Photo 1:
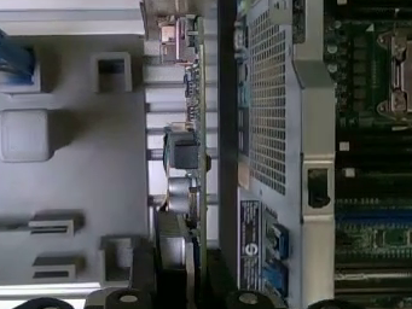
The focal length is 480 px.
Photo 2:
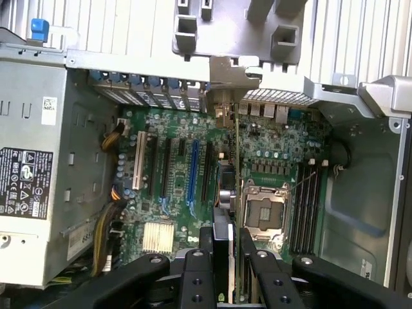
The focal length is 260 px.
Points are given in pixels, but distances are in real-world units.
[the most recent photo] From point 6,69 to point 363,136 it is 393 mm.
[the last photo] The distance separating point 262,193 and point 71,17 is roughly 404 mm.
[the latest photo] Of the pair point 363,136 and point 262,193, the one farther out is point 262,193.
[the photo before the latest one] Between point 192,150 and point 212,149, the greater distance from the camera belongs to point 212,149.
